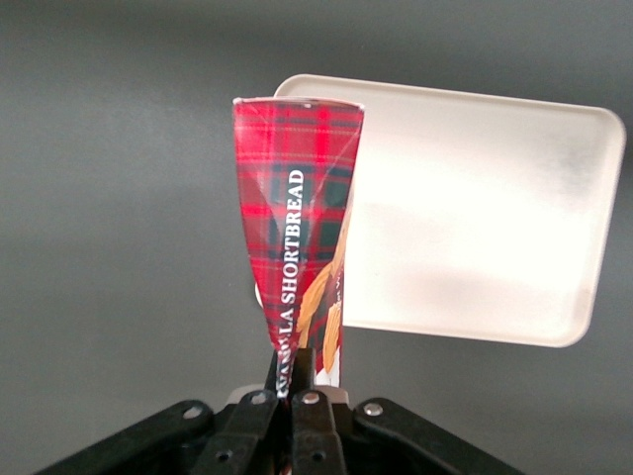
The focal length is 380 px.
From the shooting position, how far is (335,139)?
4.78 inches

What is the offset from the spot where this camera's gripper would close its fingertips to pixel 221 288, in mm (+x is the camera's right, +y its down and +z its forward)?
(-101, 0, 277)

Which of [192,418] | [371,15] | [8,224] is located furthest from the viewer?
[8,224]

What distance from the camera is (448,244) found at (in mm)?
431

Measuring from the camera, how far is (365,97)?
412 mm

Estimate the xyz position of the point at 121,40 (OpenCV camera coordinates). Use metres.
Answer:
(-0.213, -0.218, 0.409)

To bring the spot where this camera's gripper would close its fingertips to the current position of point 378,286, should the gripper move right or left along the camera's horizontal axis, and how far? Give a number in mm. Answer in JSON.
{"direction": "right", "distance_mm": 79}

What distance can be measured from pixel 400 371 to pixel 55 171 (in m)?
0.454

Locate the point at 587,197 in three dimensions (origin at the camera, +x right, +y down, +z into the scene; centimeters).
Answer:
(29.7, -5.0, 42.4)

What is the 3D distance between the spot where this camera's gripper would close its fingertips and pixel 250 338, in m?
0.299

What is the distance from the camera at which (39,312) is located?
1.466 feet

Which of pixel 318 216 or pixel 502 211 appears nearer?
pixel 318 216

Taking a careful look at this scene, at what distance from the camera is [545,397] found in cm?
45.2

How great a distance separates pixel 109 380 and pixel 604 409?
59.1 centimetres

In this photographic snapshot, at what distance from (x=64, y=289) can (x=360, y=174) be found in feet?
1.200

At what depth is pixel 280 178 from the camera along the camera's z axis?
0.122 meters

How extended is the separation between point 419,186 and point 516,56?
0.558 ft

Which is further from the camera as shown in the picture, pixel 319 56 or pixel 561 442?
pixel 561 442

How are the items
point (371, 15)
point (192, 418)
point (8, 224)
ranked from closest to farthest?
point (192, 418) < point (371, 15) < point (8, 224)

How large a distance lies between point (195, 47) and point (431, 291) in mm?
374

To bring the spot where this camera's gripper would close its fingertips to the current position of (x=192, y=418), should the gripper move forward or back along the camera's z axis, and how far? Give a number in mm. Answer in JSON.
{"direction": "back", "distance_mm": 58}

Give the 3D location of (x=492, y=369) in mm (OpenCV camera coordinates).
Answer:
(203, 149, 448)

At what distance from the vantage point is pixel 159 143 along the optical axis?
0.422 metres

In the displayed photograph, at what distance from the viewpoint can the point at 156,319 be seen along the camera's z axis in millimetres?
446

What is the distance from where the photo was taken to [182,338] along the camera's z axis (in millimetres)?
449

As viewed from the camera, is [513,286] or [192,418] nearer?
[192,418]

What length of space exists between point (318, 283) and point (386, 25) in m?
0.375
